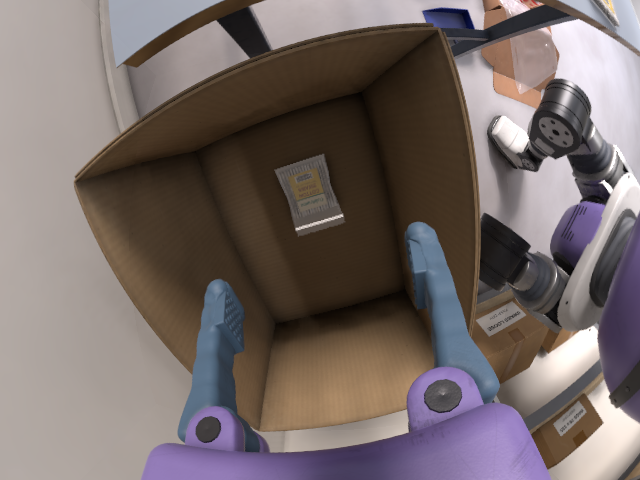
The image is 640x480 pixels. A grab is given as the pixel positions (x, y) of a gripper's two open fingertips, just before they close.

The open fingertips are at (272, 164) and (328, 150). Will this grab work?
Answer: No

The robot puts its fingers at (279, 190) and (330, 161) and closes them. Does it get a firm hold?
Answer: Yes

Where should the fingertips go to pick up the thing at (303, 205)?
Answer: [[280, 196], [335, 178]]

